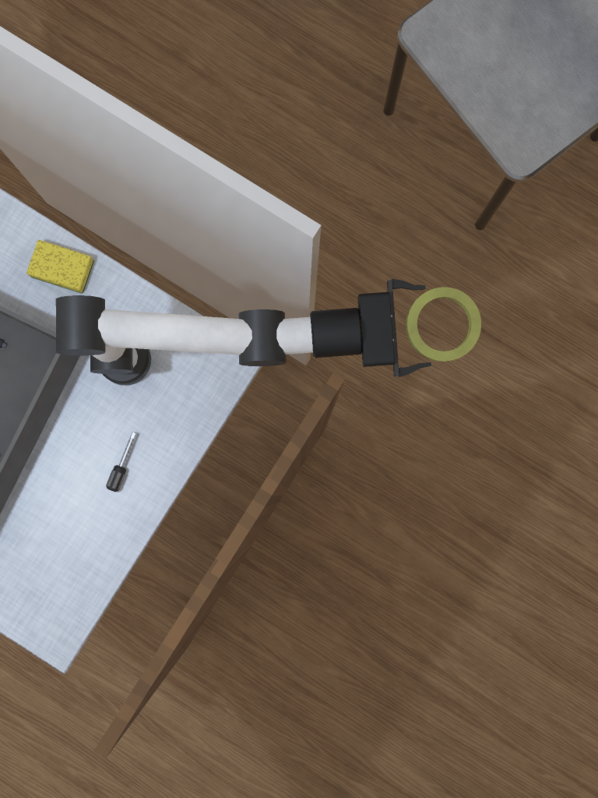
ok so the screwdriver and the roll of tape, which one is further away from the camera in this shot -> It would be the screwdriver.
Measure longest side of the sponge. In meters, please. Roughly is fine. -> 0.1 metres end to end.
the roll of tape how wide
In meters, please. Roughly is fine. -> About 0.1 metres.
Does the width of the sponge exceed 0.036 metres? Return a boolean. -> True
Estimate depth: the sponge. In meters, please. Roughly is fine. -> Roughly 1.8 metres.
Compute the norm of the vector from the sponge seen at <60, 266> to the screwdriver seen at <120, 469>. In meters, please. Roughly is fine. -> 0.4 metres
